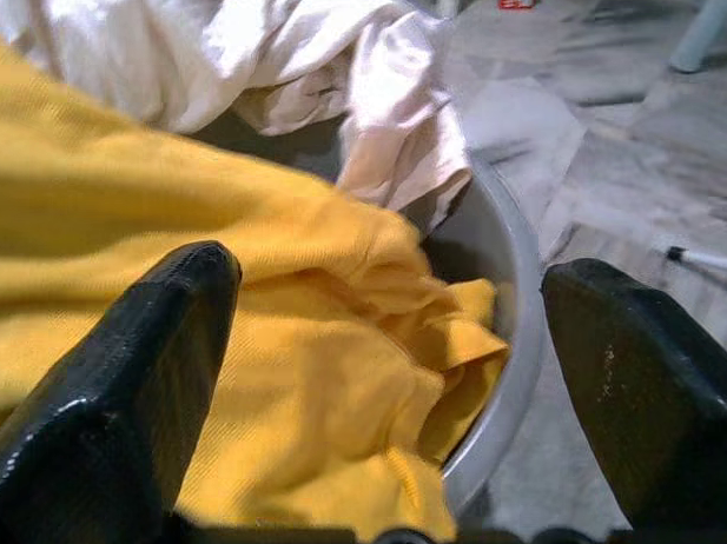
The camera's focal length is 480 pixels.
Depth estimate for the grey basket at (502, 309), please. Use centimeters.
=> About 25.8 centimeters from the camera.
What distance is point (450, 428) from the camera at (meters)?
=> The depth is 0.218 meters.
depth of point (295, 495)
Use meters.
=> I'd estimate 0.144 meters.
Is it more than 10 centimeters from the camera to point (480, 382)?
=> yes
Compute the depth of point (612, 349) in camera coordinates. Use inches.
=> Point (612, 349) sits about 3.1 inches away.
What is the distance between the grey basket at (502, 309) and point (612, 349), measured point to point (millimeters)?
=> I'd say 183 millimeters.
